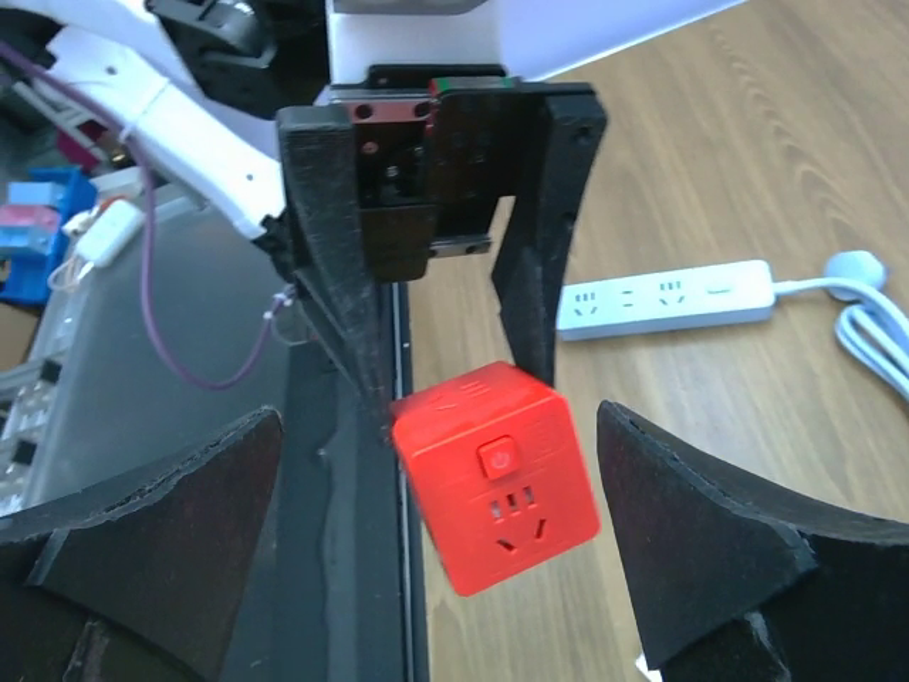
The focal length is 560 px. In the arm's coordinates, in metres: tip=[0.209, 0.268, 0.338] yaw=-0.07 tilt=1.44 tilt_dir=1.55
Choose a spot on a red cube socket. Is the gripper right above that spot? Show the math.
Red cube socket: pixel (485, 439)
Where the gripper would land: (491, 475)
Gap right in the picture ≈ -0.001 m
Gap up in the picture ≈ 0.010 m
Picture right, in the arm's axes = (cos(yaw), sin(yaw)) = (cos(-0.07), sin(-0.07)) = (0.998, -0.070)
Picture up, in the arm's axes = (-sin(yaw), cos(yaw)) = (0.070, 0.998)
Move = gap right × picture right + gap up × picture up = -0.001 × (0.998, -0.070) + 0.010 × (0.070, 0.998) = (0.000, 0.010) m
New position = tip + move = (0.209, 0.268) + (0.000, 0.010) = (0.209, 0.278) m
Length of the move = √(0.000² + 0.010²) = 0.010 m
Lined up (within 0.02 m)? 0.010 < 0.02, so yes
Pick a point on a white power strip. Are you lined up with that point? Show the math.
White power strip: pixel (733, 291)
Where the gripper would land: (491, 475)
Gap right in the picture ≈ 0.139 m
Gap up in the picture ≈ 0.203 m
Picture right, in the arm's axes = (cos(yaw), sin(yaw)) = (cos(-0.07), sin(-0.07)) = (0.998, -0.070)
Picture up, in the arm's axes = (-sin(yaw), cos(yaw)) = (0.070, 0.998)
Move = gap right × picture right + gap up × picture up = 0.139 × (0.998, -0.070) + 0.203 × (0.070, 0.998) = (0.153, 0.193) m
New position = tip + move = (0.209, 0.268) + (0.153, 0.193) = (0.362, 0.461) m
Length of the move = √(0.153² + 0.193²) = 0.246 m
Lined up (within 0.02 m)? 0.246 ≥ 0.02, so no
